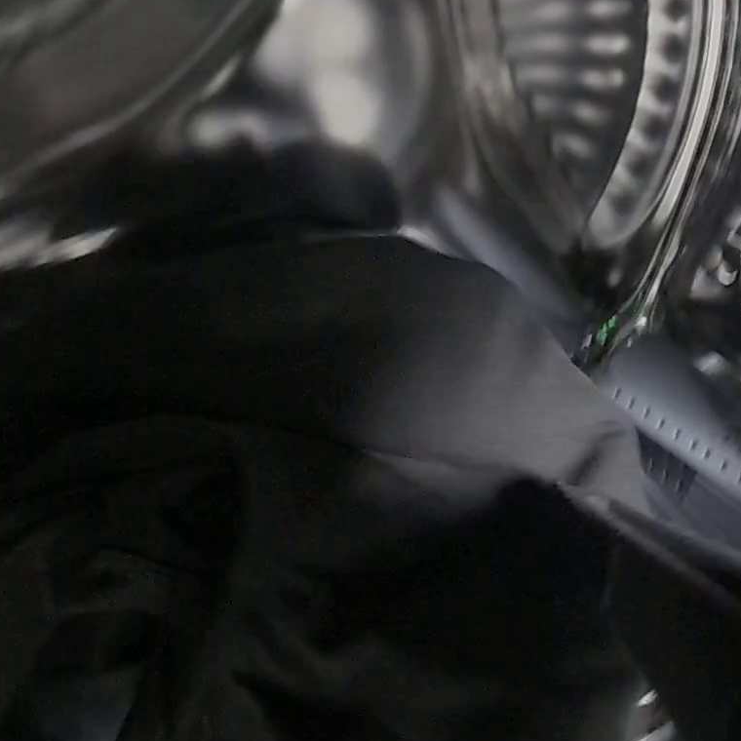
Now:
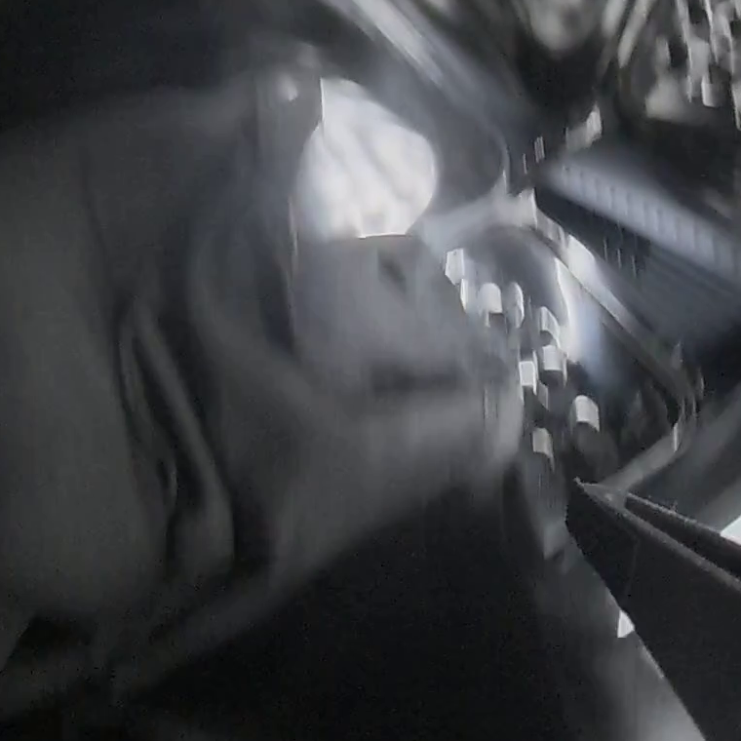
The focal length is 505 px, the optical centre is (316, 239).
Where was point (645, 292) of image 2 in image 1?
[686, 514]
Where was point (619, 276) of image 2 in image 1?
[663, 495]
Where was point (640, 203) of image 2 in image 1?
[686, 425]
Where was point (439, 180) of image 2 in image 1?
hidden
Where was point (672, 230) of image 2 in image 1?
[712, 457]
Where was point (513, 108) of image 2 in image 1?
[564, 312]
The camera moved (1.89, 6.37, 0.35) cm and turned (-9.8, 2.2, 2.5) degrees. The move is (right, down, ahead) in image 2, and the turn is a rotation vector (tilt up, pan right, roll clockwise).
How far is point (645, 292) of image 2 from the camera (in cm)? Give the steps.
Match in image 1: (686, 514)
Lens distortion: too large to triangulate
Estimated depth ≈ 22.1 cm
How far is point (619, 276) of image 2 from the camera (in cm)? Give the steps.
Match in image 1: (663, 495)
Lens distortion: too large to triangulate
Estimated depth ≈ 23.7 cm
